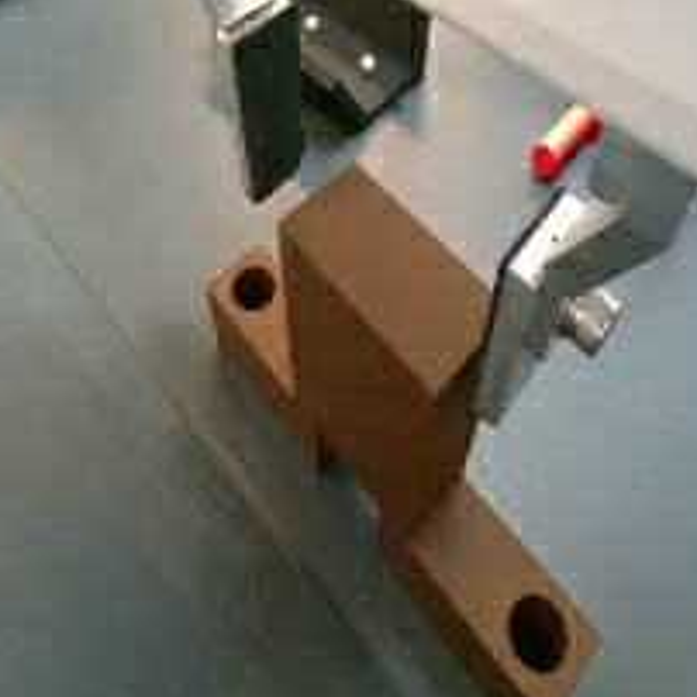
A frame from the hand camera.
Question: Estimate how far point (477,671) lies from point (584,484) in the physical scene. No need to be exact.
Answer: It's about 8 centimetres.

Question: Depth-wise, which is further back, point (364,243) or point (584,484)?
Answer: point (584,484)

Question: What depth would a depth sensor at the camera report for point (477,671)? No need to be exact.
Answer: The camera is 18 centimetres from point (477,671).

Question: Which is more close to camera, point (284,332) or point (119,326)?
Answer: Point (284,332), by the look of it.

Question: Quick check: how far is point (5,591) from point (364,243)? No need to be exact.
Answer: I'd say 11 centimetres.

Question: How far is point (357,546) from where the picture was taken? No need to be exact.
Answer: About 21 centimetres from the camera.

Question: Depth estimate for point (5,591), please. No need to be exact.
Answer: About 13 centimetres.

